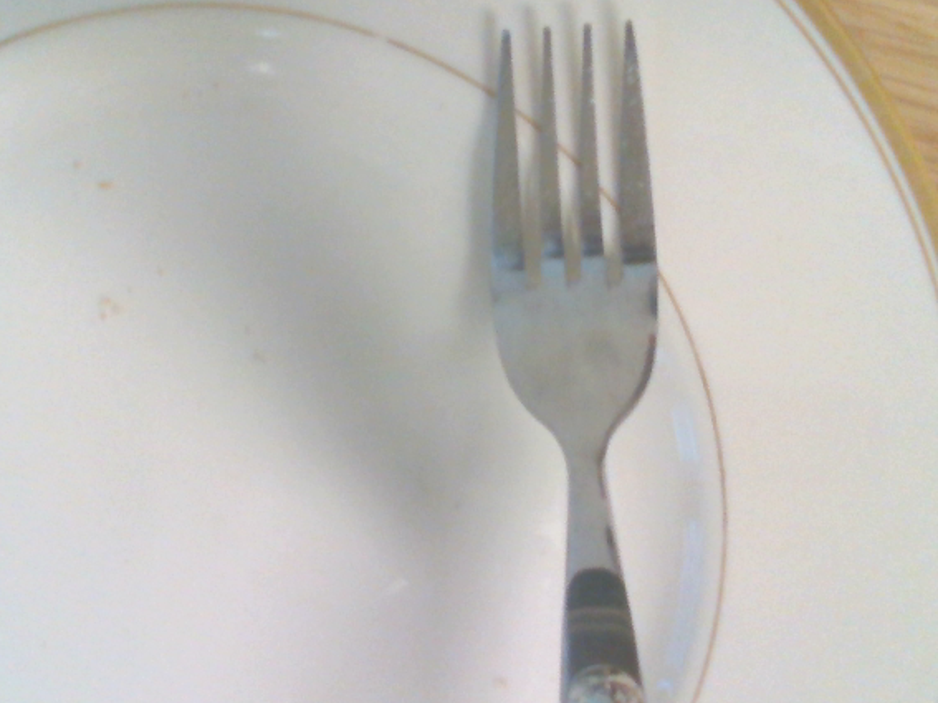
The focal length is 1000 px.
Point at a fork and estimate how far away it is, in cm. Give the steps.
Position in the image: (576, 298)
Edges: (507, 375), (649, 375)
Size in pixels = 649 − 507 = 142 px
Actual size ≈ 2.3 cm
Distance = focal length × actual size / size in pixels = 1000 × 2.3 / 142 = 16.2 cm
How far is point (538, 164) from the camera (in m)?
0.167
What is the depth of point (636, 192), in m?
0.167
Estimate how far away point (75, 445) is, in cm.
16.6
